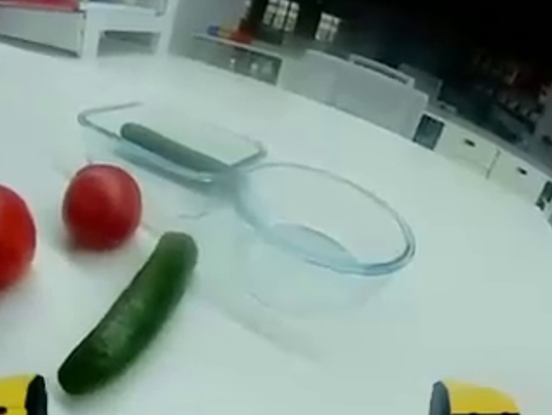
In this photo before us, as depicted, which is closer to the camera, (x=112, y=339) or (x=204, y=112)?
(x=112, y=339)

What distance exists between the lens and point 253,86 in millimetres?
1110

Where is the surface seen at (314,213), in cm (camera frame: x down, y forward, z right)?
(0.7, 39.6, 4.2)

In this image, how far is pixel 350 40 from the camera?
11.502ft

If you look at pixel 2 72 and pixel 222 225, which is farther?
pixel 2 72

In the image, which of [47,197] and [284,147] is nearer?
[47,197]

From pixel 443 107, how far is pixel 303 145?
130.68 inches

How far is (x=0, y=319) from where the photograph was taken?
183 millimetres

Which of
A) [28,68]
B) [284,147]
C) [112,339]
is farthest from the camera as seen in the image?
[28,68]

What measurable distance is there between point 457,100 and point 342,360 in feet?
12.301

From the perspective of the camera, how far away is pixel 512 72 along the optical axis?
117.61 inches

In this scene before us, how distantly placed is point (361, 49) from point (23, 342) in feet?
12.784

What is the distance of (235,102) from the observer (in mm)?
859

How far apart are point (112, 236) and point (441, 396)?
0.834 ft

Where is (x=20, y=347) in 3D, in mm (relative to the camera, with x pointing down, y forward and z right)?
(89, 174, -156)

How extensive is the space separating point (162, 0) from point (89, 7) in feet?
1.114

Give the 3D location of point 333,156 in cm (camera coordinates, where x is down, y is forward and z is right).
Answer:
(-9.7, 68.8, 11.0)

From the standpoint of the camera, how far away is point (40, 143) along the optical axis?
40.5 centimetres

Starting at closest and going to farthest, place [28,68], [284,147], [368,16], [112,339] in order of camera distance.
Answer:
[112,339] → [284,147] → [28,68] → [368,16]

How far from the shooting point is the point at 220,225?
1.202 ft

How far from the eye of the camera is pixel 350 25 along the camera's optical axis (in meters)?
3.438

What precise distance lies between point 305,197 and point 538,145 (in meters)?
3.887

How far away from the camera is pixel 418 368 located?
0.878 feet
